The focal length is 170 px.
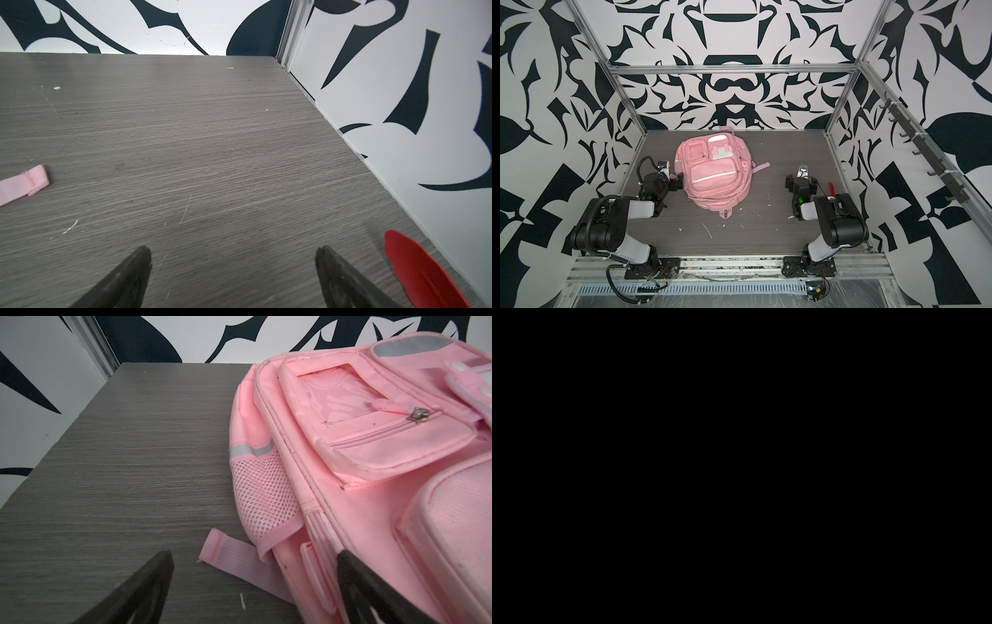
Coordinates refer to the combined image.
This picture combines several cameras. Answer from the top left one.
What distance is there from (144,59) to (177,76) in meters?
0.092

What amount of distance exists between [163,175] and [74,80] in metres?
0.238

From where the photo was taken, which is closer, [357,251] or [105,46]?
[357,251]

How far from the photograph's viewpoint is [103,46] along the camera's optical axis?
35.2 centimetres

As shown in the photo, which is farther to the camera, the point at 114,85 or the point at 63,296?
the point at 114,85

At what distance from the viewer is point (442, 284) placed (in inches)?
4.74

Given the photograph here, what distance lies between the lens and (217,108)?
27.2 centimetres

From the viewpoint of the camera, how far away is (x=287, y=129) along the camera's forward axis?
0.266 meters

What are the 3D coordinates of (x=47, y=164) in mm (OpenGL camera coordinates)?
(-197, -8, -176)

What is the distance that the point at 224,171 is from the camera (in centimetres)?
19.8

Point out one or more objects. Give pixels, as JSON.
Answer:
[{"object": "pink strap", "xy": [24, 184]}]

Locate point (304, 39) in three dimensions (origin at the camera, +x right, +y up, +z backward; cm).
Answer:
(15.2, 25.1, -40.2)

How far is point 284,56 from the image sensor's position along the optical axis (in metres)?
0.447

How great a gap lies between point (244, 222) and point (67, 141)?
0.217 metres

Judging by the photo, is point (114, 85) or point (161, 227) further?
point (114, 85)

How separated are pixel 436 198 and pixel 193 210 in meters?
0.304

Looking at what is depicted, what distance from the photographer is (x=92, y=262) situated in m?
0.131

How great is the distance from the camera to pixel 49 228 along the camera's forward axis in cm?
14.1
